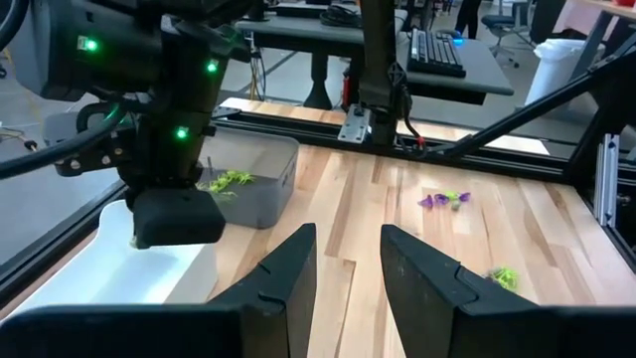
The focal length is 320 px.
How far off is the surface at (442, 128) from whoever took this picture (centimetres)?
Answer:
Approx. 73.0 centimetres.
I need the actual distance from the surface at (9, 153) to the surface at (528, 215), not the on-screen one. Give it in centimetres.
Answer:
Approx. 284.9 centimetres.
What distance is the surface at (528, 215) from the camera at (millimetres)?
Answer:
Approx. 508 millimetres.
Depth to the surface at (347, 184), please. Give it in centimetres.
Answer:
Approx. 55.5 centimetres.
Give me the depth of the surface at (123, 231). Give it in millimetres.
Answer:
Approx. 374 millimetres.
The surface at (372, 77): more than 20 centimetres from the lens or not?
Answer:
Yes.
